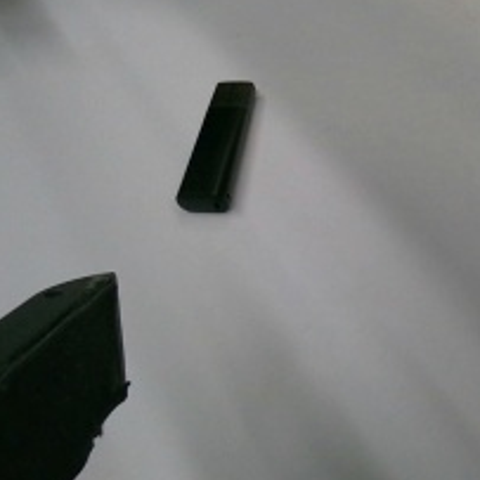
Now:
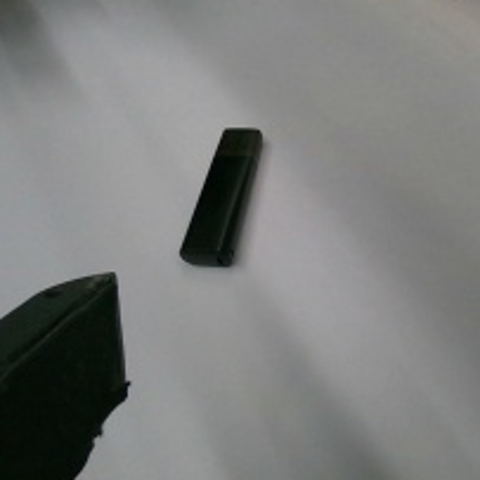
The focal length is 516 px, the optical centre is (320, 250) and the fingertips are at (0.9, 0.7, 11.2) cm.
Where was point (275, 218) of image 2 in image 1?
[270, 167]
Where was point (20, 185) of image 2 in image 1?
[14, 145]
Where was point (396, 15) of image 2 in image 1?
out of view
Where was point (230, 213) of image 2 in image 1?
[225, 160]
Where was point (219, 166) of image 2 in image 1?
[214, 116]
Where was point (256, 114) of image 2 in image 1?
[248, 70]
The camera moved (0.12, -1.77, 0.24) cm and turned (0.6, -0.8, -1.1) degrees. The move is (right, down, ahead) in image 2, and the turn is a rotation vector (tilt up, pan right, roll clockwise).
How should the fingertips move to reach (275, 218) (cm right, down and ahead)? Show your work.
Match in image 1: (270, 167)
Lens distortion: small
Without the rotation = (270, 167) rotated by (-0.6, 0.8, 1.1) degrees = (279, 172)
Shift in y = 172 − 218 = -46 px
Pixels from centre = 172 − 250 = -78 px
Depth = (focal length × move down − pixels from centre × move ahead) / shift = (516 × (-1.77) − (-78) × 0.24) / (-46) = (-913.32 − (-18.72)) / (-46) = -894.6 / (-46) = 19.4 cm
Right of the camera = (x − centre x) × depth / focal length = (275 − 320) × 19.4 / 516 = -1.7 cm
Down from the camera = (y − centre y) × depth / focal length = (218 − 250) × 19.4 / 516 = -1.2 cm
From the fingertips = (right, down, depth) − fingertips = (-1.7, -1.2, 19.4) − (0.9, 0.7, 11.2) = (-2.6, -1.9, 8.2) cm
Between the fingers? no
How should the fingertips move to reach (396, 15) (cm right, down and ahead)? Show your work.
Match in image 1: out of view, so can't triangulate
Depth by eye ≈ 25.3 cm
Right of the camera = (x − centre x) × depth / focal length = (396 − 320) × 25.3 / 516 = 3.7 cm
Down from the camera = (y − centre y) × depth / focal length = (15 − 250) × 25.3 / 516 = -11.5 cm
From the fingertips = (right, down, depth) − fingertips = (3.7, -11.5, 25.3) − (0.9, 0.7, 11.2) = (2.8, -12.2, 14.1) cm
Between the fingers? no
